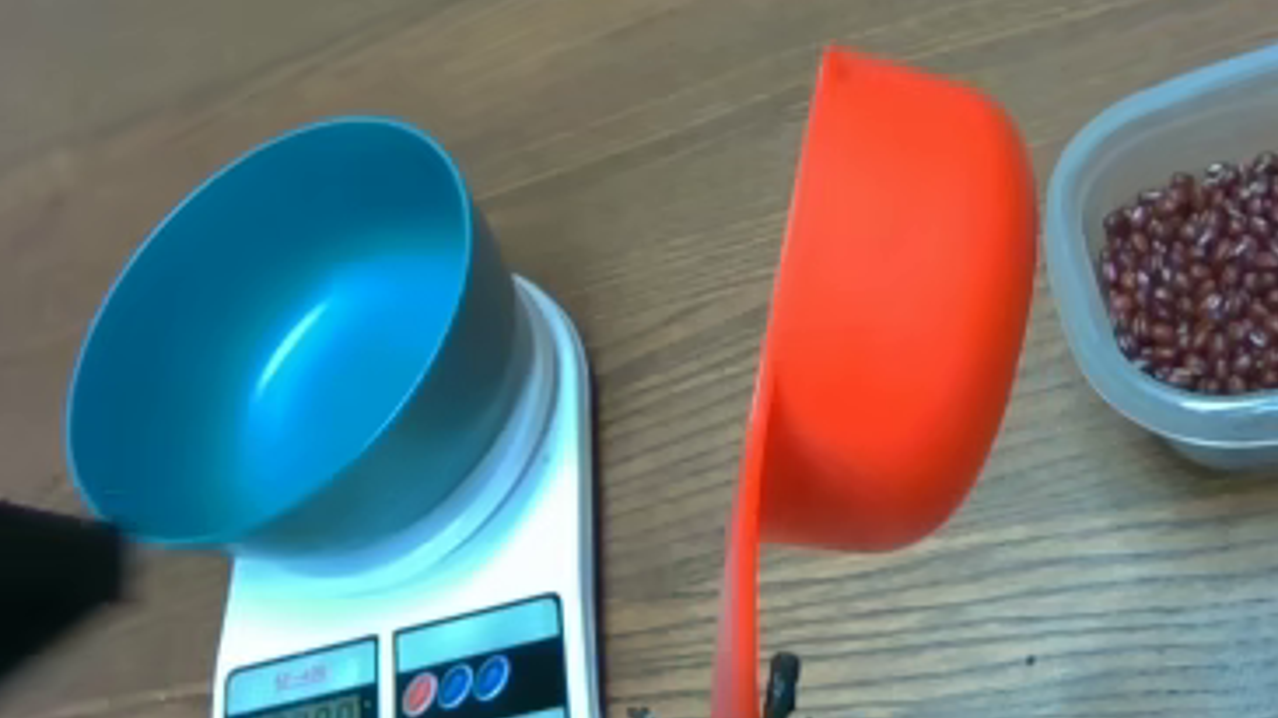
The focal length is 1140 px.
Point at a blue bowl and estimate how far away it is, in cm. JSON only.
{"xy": [295, 376], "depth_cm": 46.3}
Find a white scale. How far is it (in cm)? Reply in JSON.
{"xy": [404, 667], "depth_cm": 39.9}
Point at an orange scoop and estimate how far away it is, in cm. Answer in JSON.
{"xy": [908, 246], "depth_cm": 11.6}
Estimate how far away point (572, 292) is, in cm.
48.6
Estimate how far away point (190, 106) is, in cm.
66.5
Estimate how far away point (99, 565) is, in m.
0.255
